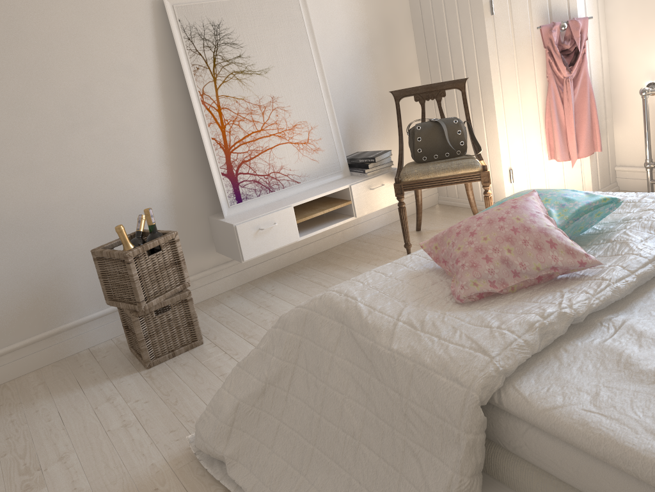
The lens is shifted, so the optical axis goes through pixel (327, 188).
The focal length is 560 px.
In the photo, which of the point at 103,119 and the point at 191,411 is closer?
the point at 191,411

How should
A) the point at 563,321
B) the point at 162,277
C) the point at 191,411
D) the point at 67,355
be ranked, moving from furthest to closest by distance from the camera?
the point at 67,355 → the point at 162,277 → the point at 191,411 → the point at 563,321

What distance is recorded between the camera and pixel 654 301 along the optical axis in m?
1.30

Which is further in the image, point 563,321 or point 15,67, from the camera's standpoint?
point 15,67

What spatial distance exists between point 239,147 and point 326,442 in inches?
74.5

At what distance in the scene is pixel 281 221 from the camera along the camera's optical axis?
298 centimetres

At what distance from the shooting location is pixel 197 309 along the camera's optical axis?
3012mm

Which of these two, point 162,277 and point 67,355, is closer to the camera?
point 162,277

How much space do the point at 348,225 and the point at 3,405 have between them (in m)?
2.08

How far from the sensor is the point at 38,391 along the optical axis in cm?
246

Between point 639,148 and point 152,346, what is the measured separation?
9.88ft

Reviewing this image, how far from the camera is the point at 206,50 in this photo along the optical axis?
9.73ft

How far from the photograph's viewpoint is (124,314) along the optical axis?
8.50 feet

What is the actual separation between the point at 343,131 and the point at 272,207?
0.82 metres

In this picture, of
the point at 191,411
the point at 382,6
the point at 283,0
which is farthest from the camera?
the point at 382,6

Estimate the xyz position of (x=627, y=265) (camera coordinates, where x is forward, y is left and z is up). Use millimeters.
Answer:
(1373, -730, -186)

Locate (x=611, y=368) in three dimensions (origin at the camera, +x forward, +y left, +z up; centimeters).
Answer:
(109, -55, -34)

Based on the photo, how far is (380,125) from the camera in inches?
147

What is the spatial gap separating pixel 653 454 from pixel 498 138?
2.79 meters

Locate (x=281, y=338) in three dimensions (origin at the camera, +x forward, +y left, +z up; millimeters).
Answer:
(1693, 139, -448)

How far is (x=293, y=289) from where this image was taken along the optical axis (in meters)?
3.04

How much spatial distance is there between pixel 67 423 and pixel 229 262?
47.8 inches

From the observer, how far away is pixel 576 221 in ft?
5.33
